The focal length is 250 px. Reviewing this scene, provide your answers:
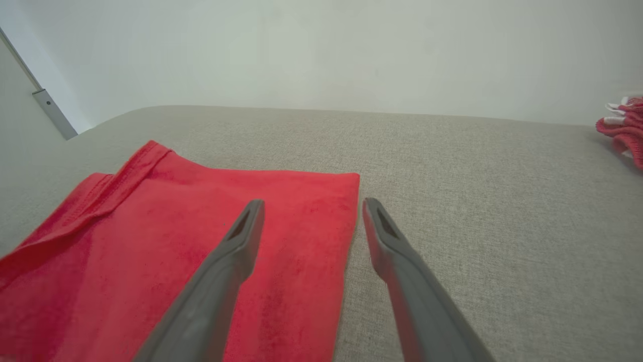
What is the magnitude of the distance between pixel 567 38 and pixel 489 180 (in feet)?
1.215

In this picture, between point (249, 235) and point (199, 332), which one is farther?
point (249, 235)

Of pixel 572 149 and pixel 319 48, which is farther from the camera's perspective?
pixel 319 48

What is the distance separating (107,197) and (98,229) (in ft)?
0.090

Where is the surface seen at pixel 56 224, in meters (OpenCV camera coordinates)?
(-0.180, 0.017, 0.161)

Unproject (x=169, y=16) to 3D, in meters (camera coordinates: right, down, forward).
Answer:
(-0.350, -0.427, 0.555)

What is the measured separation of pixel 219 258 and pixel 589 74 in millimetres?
605

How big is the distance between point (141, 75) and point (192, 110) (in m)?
0.399

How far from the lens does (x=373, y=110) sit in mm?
532

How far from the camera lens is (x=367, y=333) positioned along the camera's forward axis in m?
0.133

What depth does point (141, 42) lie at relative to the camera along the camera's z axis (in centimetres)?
61.7

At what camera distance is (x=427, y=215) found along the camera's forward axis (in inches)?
7.35

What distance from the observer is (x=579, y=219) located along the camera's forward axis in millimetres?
172

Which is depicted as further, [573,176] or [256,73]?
[256,73]

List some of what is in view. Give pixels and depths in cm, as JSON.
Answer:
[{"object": "garment", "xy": [176, 242], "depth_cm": 15.6}]

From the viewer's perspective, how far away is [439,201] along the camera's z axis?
7.73 inches

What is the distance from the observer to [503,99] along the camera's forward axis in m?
0.441

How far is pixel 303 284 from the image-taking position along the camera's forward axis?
14.0 cm
